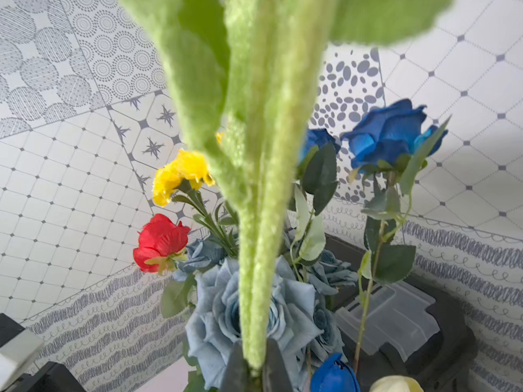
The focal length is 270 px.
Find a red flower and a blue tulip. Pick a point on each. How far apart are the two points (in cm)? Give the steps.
Red flower: pixel (163, 240), depth: about 38.5 cm
Blue tulip: pixel (335, 390), depth: about 20.2 cm
Difference across the image: about 20.3 cm
Depth difference = 38.5 - 20.2 = 18.3 cm
Straight-line distance = sqrt(difference across the image^2 + depth difference^2) = sqrt(20.3^2 + 18.3^2) = 27.3 cm
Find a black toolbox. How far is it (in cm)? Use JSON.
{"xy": [437, 364], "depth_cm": 36.0}
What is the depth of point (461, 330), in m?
0.376
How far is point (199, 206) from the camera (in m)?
0.331
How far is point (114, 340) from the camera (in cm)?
67.5
